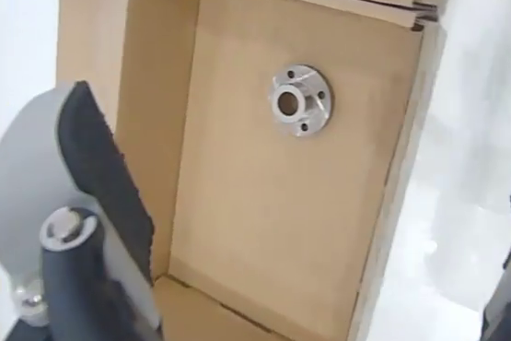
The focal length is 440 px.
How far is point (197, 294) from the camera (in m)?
0.430
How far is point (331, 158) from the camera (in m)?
0.346
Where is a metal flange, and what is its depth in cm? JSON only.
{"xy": [299, 102], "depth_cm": 32.9}
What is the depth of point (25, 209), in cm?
8.3
